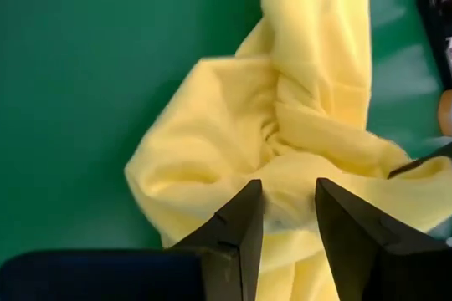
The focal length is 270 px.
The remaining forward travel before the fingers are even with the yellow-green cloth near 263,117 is 2.7 inches.
